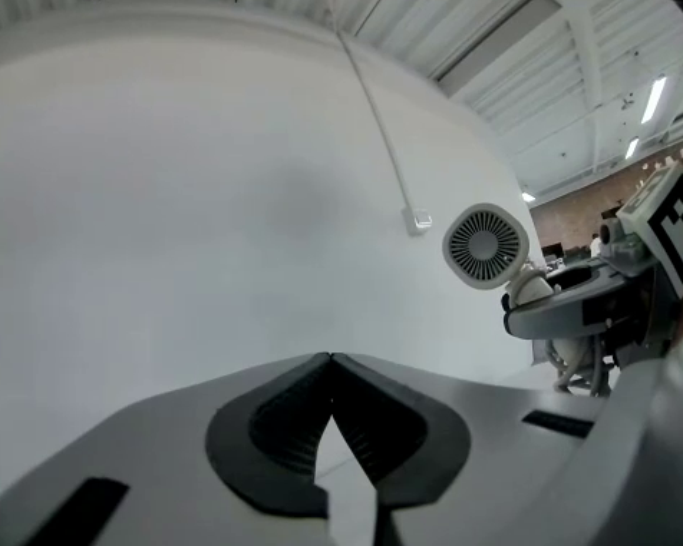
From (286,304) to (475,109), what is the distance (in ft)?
8.17

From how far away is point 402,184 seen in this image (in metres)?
0.68

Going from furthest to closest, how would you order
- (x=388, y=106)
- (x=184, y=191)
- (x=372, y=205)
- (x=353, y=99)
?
(x=388, y=106)
(x=353, y=99)
(x=372, y=205)
(x=184, y=191)

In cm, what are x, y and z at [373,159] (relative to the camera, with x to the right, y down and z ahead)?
(10.8, -36.7, 64.1)

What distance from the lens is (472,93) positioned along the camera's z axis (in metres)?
1.37

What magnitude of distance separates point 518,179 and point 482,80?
3.01m

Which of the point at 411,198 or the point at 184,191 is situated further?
the point at 411,198

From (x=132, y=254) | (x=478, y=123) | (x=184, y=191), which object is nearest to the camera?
(x=132, y=254)

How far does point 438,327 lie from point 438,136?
961mm

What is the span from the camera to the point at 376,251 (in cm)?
56.9

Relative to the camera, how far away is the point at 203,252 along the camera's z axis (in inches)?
14.16

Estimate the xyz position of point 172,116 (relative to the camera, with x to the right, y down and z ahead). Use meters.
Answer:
(-0.402, -0.362, 0.350)

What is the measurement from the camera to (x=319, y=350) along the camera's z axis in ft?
1.45

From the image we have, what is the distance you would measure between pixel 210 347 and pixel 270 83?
736mm

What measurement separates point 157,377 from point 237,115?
608 millimetres

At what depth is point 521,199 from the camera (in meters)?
1.63

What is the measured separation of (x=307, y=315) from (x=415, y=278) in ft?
1.14

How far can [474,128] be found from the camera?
55.48 inches

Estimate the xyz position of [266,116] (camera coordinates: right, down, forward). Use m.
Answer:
(-0.203, -0.418, 0.473)

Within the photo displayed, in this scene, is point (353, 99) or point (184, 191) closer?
point (184, 191)

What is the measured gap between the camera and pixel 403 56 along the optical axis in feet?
3.46

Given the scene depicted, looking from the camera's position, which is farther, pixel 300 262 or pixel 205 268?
pixel 300 262

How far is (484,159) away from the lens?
1.28m
